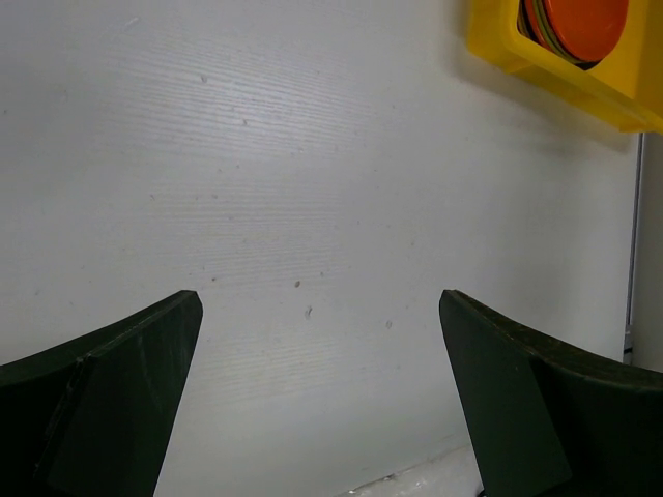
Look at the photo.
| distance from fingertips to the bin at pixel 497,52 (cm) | 36.5 |
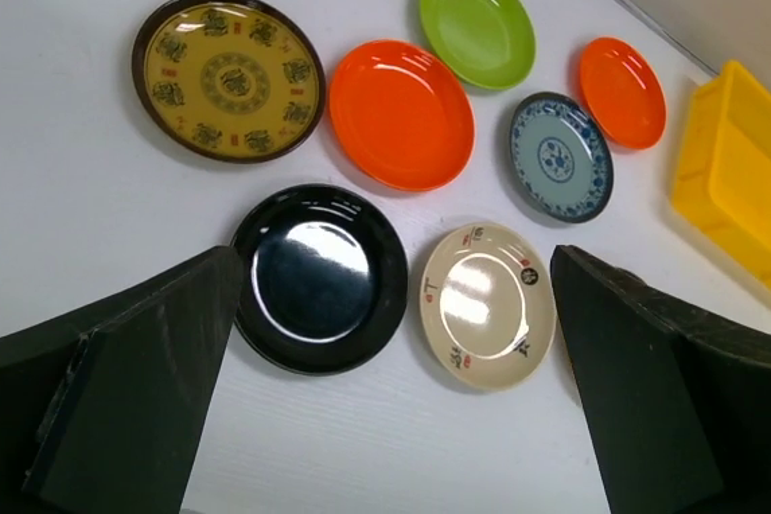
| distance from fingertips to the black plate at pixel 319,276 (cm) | 28.7 |
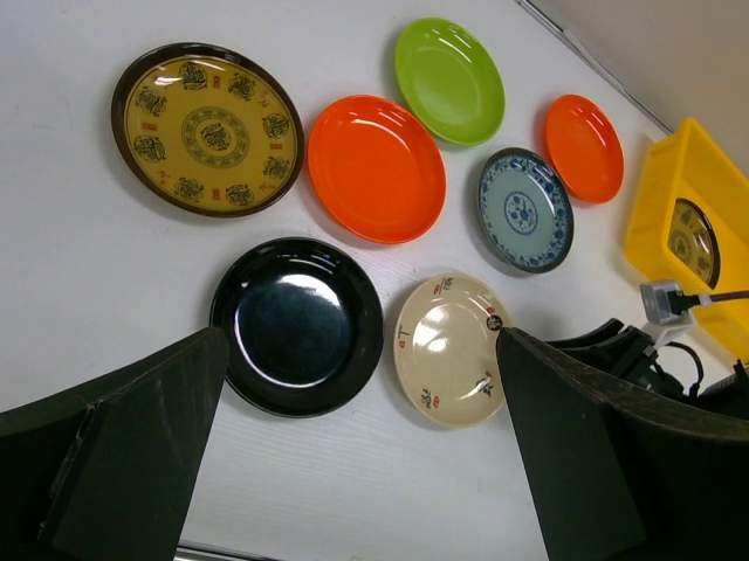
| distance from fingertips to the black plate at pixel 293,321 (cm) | 24.8 |
